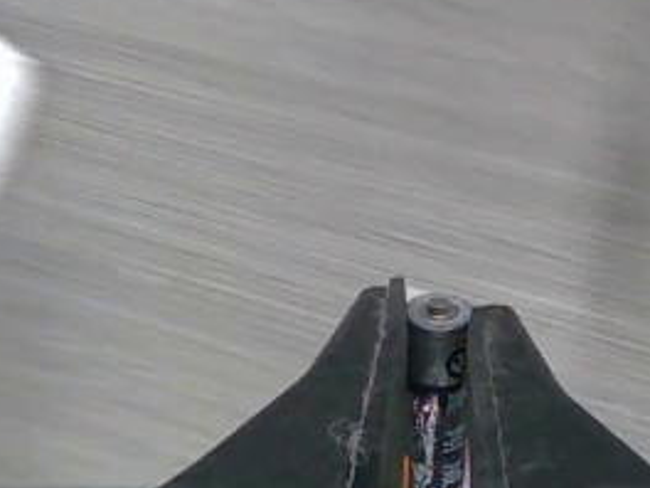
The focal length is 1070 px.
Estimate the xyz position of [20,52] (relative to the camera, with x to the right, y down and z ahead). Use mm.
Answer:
(-85, -55, 313)

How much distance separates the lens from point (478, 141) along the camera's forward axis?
10.04 inches

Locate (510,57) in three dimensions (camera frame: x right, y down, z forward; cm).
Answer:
(4.5, -4.4, 24.9)

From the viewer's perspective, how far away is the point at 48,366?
0.325m

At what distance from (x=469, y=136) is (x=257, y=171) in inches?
2.35

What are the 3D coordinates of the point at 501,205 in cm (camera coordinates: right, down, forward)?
(4.3, -0.9, 25.5)

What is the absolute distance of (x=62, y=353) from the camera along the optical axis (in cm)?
32.1

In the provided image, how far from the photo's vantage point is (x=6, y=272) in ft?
1.072

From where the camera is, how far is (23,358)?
0.328 m

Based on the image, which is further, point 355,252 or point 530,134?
point 355,252

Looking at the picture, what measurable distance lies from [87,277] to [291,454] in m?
0.231

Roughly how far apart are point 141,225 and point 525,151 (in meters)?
0.112

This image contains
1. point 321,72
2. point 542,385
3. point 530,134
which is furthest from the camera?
point 321,72

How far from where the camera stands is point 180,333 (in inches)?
11.88

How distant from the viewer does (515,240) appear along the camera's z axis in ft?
0.835

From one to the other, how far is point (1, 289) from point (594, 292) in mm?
178

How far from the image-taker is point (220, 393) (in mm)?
299

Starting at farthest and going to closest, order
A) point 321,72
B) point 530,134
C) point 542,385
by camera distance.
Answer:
point 321,72, point 530,134, point 542,385

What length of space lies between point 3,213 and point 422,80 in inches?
5.38

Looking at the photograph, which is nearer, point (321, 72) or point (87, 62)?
point (321, 72)

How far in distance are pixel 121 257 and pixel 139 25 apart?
2.53 inches

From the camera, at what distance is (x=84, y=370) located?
319 millimetres
